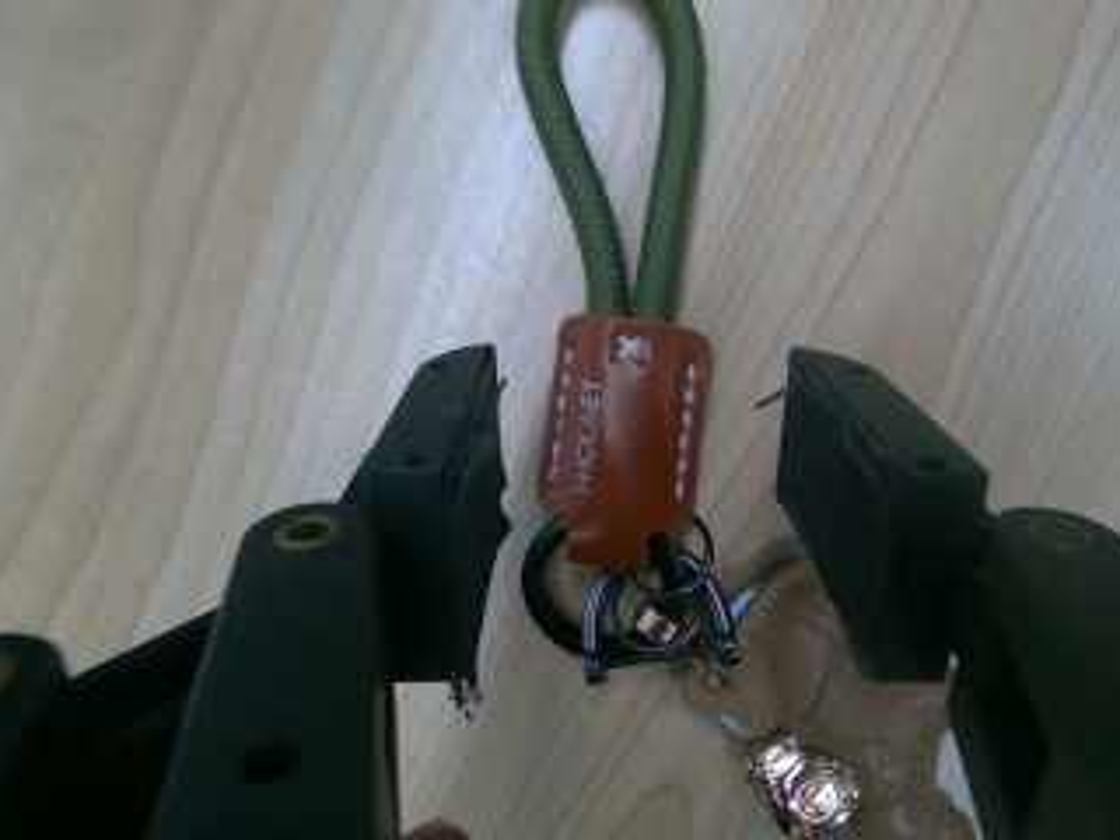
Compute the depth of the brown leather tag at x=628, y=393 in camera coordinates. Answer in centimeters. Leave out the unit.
12.1
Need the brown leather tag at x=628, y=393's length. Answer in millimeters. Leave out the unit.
40
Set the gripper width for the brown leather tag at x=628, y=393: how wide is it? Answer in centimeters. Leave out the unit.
2.5
